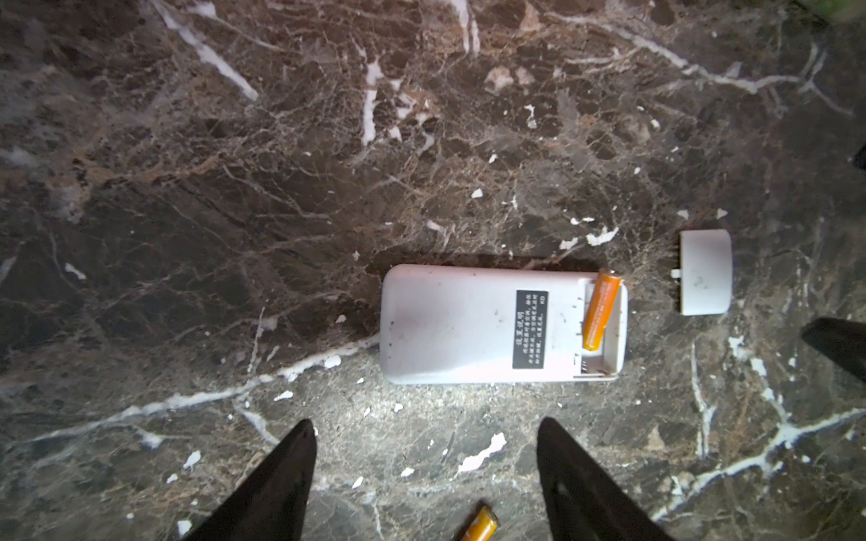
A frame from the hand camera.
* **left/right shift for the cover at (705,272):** Right 6.9 inches
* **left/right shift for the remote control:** Right 1.6 inches
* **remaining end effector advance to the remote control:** 2.4 inches
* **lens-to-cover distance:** 7.3 inches
